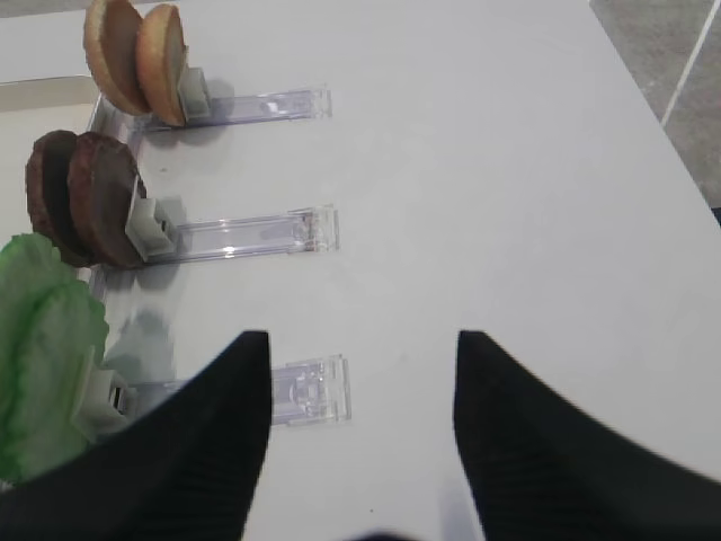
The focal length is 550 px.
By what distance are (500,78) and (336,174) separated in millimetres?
184

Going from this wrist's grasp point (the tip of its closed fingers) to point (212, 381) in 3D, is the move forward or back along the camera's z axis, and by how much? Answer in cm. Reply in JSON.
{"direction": "back", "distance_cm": 2.9}

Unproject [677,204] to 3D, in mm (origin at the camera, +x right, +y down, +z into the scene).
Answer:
(229, -35, 405)

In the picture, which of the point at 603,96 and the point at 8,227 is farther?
the point at 603,96

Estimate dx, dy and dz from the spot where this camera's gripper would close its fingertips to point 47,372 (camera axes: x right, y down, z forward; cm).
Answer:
(-14.9, 3.1, 14.0)

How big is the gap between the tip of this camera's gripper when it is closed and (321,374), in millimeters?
230

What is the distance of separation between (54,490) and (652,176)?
1.475 feet

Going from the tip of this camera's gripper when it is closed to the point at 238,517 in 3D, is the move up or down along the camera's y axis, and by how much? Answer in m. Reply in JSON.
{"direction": "down", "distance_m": 0.022}

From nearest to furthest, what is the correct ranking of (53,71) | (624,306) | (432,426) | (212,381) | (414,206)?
1. (212,381)
2. (432,426)
3. (624,306)
4. (414,206)
5. (53,71)

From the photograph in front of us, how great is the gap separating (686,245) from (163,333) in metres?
0.363

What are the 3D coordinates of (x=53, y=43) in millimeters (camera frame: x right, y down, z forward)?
(-326, -221, 583)

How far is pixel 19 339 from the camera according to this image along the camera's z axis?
0.250 meters

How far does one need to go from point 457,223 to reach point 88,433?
27.3 centimetres

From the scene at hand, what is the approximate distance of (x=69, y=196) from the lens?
13.56 inches

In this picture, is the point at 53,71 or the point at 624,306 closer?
the point at 624,306

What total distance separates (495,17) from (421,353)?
38.1cm

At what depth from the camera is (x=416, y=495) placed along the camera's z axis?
0.988 feet

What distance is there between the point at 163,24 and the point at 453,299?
30.3 centimetres

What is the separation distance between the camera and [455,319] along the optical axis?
363mm

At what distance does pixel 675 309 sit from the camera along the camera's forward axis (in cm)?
35.6

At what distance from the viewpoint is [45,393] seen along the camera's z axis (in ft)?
0.850

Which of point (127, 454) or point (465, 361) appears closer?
point (127, 454)

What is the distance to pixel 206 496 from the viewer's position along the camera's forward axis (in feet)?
0.254

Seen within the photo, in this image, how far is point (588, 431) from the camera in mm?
78

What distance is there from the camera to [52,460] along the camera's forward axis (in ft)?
0.867

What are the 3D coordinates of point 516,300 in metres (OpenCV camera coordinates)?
(0.102, 0.032, 0.368)

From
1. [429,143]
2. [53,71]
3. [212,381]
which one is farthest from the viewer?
[53,71]
